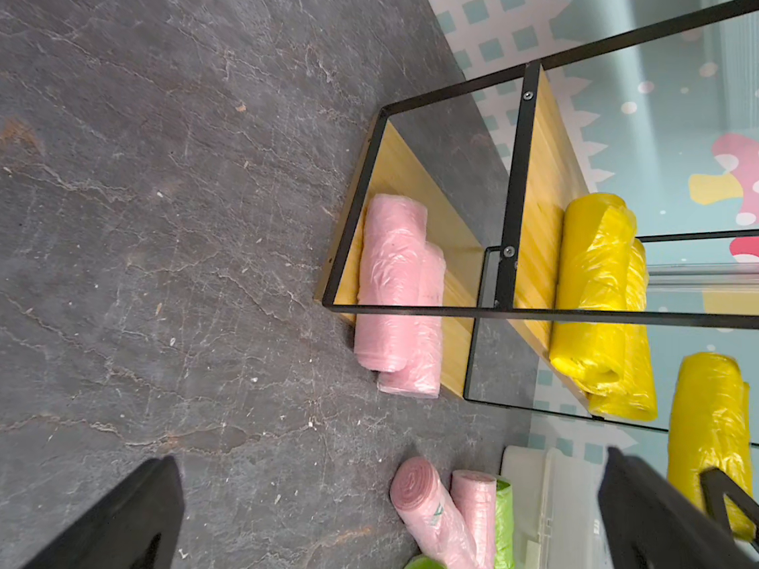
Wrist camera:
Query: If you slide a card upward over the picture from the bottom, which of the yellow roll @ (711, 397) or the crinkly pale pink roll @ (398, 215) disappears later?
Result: the crinkly pale pink roll
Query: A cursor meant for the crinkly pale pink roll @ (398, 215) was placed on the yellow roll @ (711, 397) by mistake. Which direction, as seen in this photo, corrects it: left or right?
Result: left
